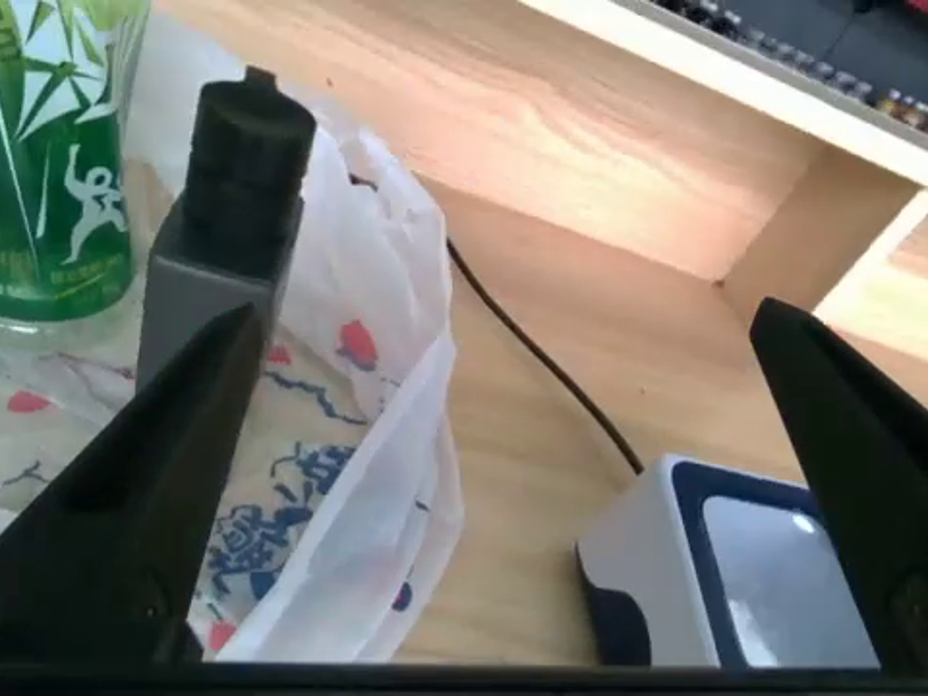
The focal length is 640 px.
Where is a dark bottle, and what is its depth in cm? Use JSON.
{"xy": [221, 252], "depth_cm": 17.7}
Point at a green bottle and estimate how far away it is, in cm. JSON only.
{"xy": [28, 58], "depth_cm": 18.6}
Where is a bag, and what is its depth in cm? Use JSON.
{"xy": [341, 511], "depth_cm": 20.9}
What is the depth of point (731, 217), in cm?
54.6
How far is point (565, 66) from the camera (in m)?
0.463
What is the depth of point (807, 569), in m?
0.228
